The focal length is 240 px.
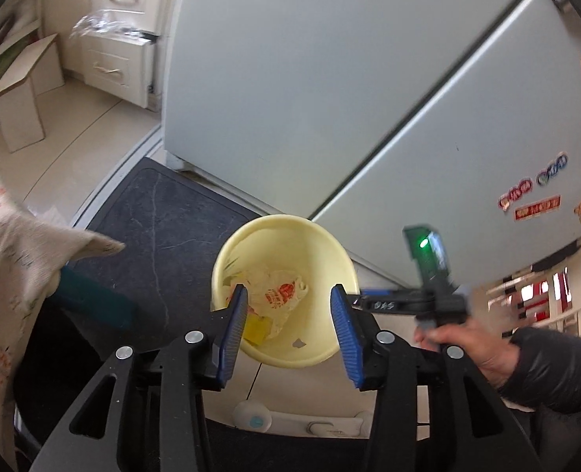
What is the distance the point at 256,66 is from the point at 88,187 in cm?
53.1

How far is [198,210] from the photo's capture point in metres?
0.575

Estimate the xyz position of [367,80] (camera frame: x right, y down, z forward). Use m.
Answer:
(0.101, -0.199, 0.254)

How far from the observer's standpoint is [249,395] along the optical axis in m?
0.462

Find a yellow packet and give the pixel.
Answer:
[256,328]

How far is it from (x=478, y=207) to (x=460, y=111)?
19.3cm

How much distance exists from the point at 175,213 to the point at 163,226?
0.146 feet

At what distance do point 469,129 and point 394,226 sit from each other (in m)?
0.254

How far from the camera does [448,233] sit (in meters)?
0.421

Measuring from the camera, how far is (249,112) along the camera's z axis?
35.3cm

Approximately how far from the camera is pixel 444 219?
15.58 inches

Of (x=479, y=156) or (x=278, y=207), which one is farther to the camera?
(x=278, y=207)

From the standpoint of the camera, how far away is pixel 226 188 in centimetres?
58.1

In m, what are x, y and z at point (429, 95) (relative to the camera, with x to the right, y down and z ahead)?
(0.182, -0.180, 0.238)

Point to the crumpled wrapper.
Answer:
[279,294]

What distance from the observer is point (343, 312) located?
98mm

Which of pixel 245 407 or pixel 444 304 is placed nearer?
pixel 444 304

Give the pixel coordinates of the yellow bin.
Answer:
(226, 257)

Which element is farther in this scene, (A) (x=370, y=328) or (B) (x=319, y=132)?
(B) (x=319, y=132)

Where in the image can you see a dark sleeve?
(557, 367)

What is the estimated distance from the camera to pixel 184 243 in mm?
528
